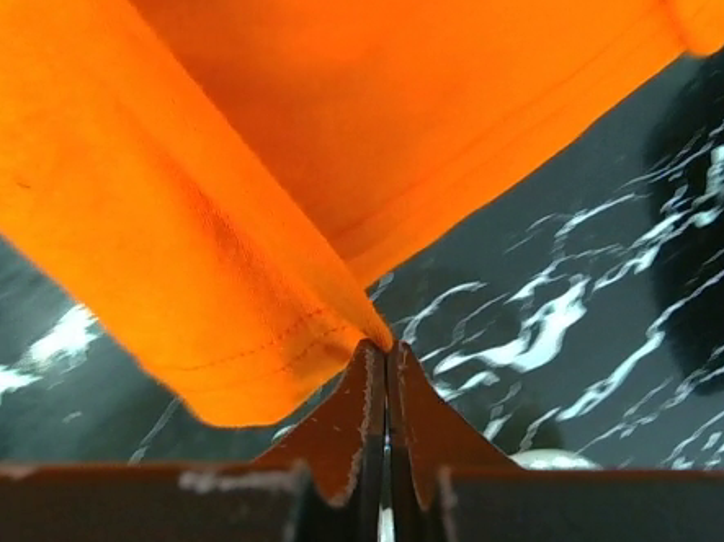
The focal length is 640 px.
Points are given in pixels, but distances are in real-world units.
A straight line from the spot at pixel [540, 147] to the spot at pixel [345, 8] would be 0.071 m long.
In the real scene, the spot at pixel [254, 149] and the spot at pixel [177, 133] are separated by 0.022 m, point to point.
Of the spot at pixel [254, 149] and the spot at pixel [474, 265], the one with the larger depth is the spot at pixel [474, 265].
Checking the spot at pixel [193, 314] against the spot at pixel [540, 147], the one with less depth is the spot at pixel [193, 314].
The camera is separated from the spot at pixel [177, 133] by 0.119 m.
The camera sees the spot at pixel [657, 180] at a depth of 0.204 m.
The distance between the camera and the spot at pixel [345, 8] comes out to 0.136 m.
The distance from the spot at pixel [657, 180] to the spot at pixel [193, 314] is 0.153 m.
